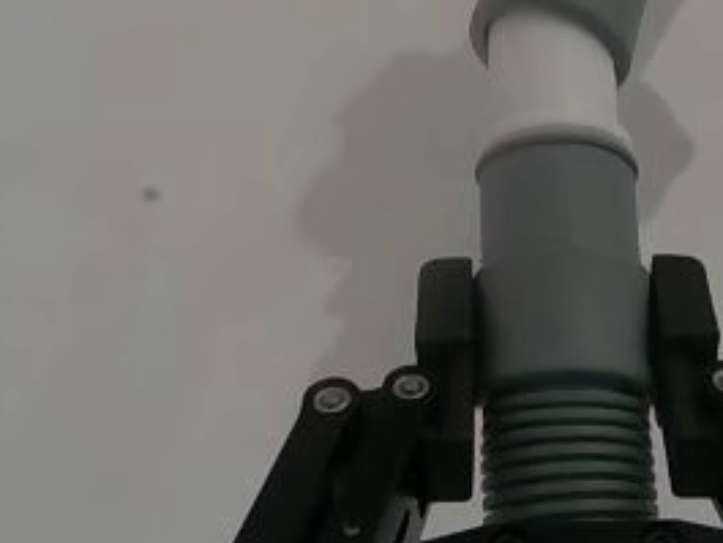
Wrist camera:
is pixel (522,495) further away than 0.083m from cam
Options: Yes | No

Yes

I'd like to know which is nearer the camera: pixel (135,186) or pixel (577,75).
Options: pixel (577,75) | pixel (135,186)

pixel (577,75)

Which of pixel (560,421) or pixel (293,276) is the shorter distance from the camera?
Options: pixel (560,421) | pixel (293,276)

pixel (560,421)

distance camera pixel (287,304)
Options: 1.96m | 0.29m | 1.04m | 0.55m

0.29m

